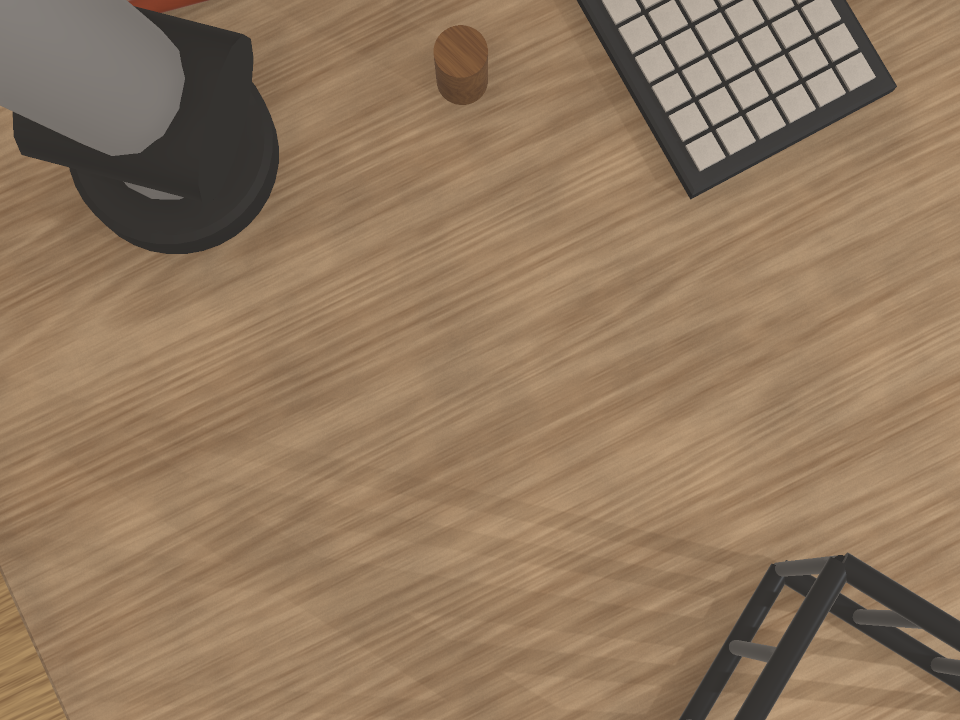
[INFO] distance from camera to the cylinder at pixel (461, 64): 90.1 cm
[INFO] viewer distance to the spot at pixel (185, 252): 93.1 cm
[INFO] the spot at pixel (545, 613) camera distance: 91.1 cm
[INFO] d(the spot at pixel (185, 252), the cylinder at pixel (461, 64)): 18.4 cm
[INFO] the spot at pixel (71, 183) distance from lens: 94.5 cm
